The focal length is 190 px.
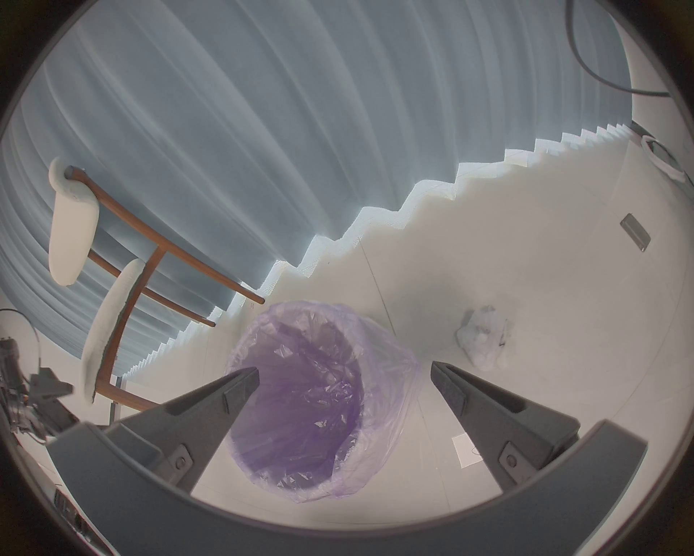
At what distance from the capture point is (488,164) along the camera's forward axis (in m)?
0.500

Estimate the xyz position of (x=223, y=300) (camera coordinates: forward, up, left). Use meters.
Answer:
(0.679, -0.091, 0.503)

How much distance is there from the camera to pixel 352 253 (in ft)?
1.864

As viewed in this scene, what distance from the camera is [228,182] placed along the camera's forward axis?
38.3cm

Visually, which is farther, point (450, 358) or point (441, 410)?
point (450, 358)

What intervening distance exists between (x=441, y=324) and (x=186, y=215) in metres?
0.721

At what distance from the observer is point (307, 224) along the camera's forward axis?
1.974ft

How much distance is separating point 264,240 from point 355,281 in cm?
30.1

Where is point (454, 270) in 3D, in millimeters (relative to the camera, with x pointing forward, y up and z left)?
(402, 18, -257)

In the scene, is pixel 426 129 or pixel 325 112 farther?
pixel 426 129

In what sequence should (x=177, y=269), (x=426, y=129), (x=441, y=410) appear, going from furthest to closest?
(x=177, y=269)
(x=426, y=129)
(x=441, y=410)

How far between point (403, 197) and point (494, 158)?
0.383 metres

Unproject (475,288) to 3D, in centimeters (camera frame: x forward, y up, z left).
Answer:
(35.8, -2.2, -28.5)

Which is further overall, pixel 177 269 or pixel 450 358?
pixel 177 269

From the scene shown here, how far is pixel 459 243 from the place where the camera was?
0.428 metres

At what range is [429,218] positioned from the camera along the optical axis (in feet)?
1.672

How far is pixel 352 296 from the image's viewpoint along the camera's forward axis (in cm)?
49.3

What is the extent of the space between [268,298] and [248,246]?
20.0 centimetres

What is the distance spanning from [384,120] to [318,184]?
236 mm

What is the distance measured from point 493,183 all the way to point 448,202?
0.593 ft

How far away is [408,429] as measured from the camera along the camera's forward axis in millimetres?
275

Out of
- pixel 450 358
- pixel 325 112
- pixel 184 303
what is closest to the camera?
pixel 450 358

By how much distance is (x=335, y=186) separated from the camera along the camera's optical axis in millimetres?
498
